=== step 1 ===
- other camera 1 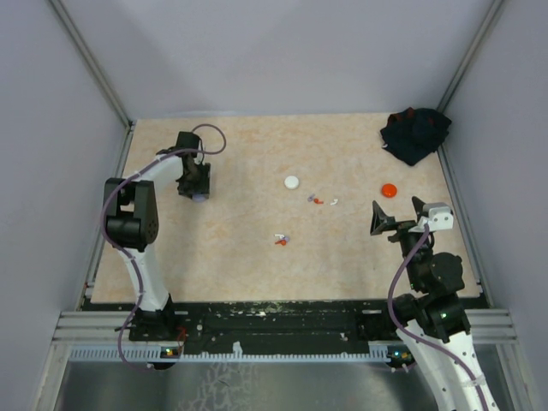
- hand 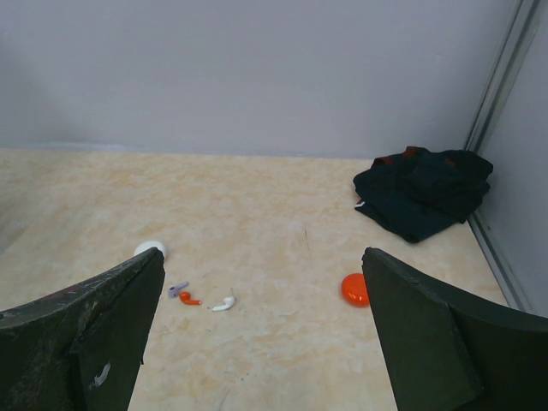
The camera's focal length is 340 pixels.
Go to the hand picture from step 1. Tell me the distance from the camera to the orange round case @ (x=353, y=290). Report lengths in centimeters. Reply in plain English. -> The estimated depth of the orange round case @ (x=353, y=290) from the camera is 45.0 centimetres.
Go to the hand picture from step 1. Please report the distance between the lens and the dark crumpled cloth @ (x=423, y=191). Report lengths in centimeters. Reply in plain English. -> The camera depth at the dark crumpled cloth @ (x=423, y=191) is 55.2 centimetres.
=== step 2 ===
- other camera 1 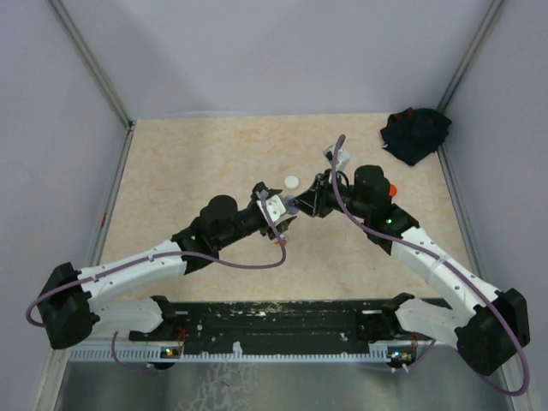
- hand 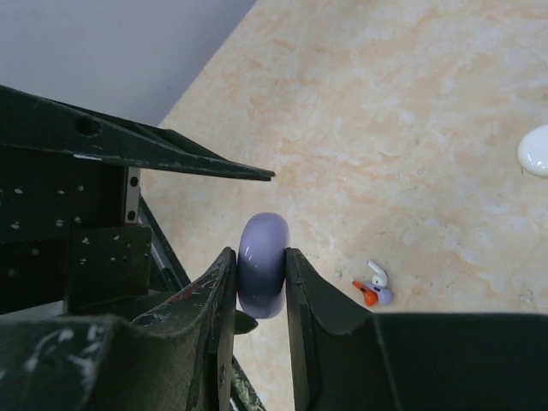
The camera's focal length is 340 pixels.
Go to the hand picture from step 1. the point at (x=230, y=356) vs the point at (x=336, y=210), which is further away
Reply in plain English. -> Between the point at (x=336, y=210) and the point at (x=230, y=356), the one that lies farther from the camera is the point at (x=336, y=210).
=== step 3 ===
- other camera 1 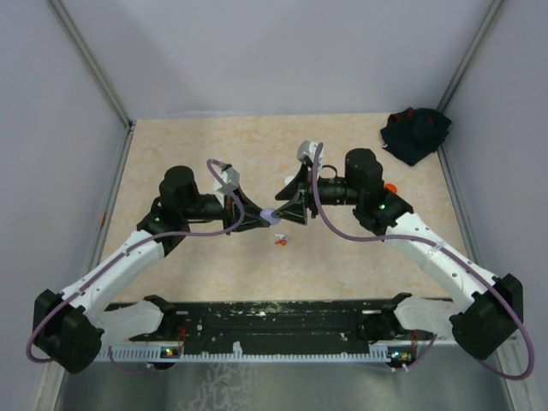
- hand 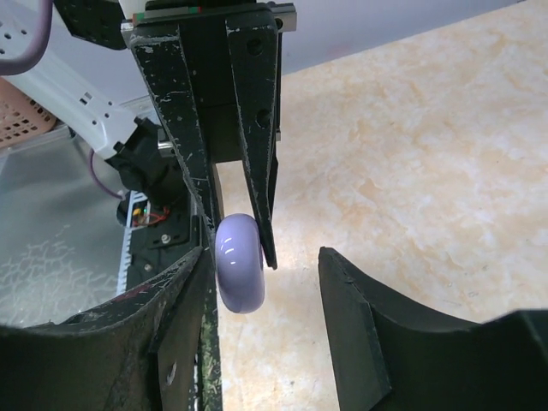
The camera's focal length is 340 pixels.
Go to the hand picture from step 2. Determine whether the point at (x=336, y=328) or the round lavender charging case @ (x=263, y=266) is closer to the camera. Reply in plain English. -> Comparing the point at (x=336, y=328) and the round lavender charging case @ (x=263, y=266), the smaller distance from the camera belongs to the point at (x=336, y=328).
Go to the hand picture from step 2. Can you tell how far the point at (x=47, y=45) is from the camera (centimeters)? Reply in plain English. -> The z-distance from the camera to the point at (x=47, y=45) is 57.8 centimetres.
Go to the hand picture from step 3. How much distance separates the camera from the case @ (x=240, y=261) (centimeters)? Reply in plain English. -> The case @ (x=240, y=261) has a depth from the camera of 14.7 centimetres.
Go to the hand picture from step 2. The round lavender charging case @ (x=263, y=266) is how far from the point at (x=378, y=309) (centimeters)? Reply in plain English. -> The distance of the point at (x=378, y=309) from the round lavender charging case @ (x=263, y=266) is about 24.7 centimetres.
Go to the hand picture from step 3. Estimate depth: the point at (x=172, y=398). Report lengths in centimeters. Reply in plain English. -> The z-distance from the camera to the point at (x=172, y=398) is 9.4 centimetres.
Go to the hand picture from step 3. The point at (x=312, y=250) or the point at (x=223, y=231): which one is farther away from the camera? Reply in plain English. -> Ranking the point at (x=312, y=250) and the point at (x=223, y=231) by depth, the farther comes out as the point at (x=312, y=250).
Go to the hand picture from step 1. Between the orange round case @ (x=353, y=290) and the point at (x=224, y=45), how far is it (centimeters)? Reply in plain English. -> Measured point to point, the point at (x=224, y=45) and the orange round case @ (x=353, y=290) are 49.4 centimetres apart.
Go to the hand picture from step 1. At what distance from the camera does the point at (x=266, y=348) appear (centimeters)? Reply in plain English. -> The camera depth at the point at (x=266, y=348) is 40.9 centimetres.
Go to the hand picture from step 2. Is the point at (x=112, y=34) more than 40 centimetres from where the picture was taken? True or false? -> true
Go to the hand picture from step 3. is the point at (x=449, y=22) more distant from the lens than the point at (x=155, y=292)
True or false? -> true
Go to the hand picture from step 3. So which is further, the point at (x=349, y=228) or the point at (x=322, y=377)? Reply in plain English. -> Given the point at (x=349, y=228) and the point at (x=322, y=377), the farther one from the lens is the point at (x=349, y=228).
